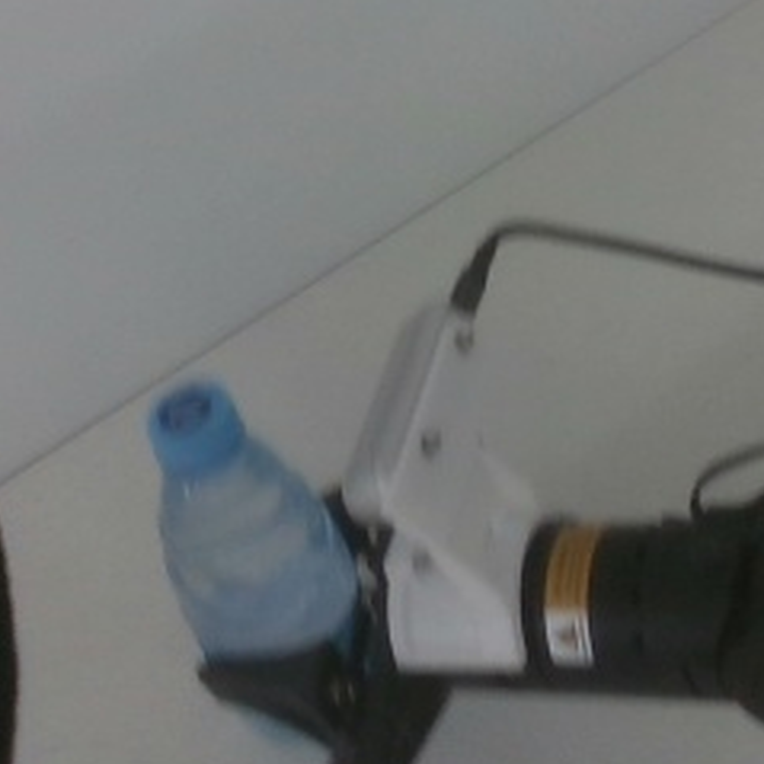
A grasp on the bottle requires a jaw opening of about 0.054m.
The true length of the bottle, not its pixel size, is 0.101m.
